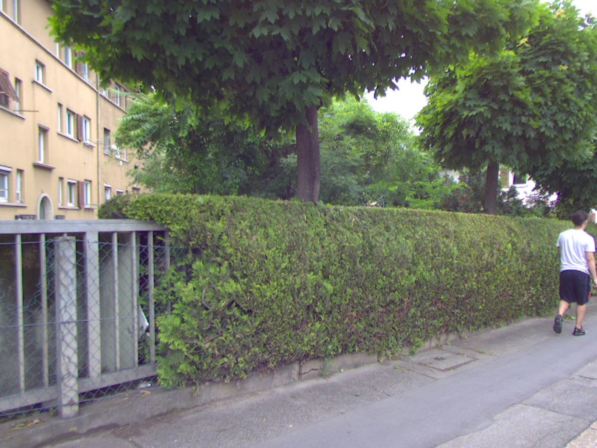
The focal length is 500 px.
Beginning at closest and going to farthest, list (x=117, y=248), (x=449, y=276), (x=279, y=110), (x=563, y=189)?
(x=117, y=248), (x=279, y=110), (x=449, y=276), (x=563, y=189)

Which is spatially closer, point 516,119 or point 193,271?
point 193,271

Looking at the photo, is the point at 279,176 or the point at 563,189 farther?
the point at 279,176

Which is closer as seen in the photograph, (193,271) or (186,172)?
(193,271)

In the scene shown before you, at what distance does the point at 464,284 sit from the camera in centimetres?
638

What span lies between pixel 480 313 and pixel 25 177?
15910mm

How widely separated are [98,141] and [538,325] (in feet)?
75.3

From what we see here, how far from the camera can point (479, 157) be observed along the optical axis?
8.54 metres

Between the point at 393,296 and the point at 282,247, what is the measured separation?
5.69 feet

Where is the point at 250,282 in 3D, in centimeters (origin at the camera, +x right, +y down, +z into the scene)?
(-38, 44, 387)

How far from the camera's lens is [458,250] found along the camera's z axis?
6128 millimetres

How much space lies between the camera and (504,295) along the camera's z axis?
23.5 feet

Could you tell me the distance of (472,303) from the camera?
6592 mm

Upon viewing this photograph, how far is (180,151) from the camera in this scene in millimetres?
13140

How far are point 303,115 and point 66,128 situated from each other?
64.2ft

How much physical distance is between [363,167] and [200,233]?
1090 cm

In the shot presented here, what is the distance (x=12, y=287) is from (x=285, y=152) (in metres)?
10.8

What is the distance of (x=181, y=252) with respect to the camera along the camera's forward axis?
3.72 metres

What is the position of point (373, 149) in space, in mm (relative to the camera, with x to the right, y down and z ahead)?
(1884, -1807, 12657)

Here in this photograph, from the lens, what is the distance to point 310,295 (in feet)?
14.2

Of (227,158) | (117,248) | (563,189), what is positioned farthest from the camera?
(227,158)

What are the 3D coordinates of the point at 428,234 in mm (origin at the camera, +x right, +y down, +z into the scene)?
(1500, 118, 5799)

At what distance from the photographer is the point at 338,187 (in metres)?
12.2
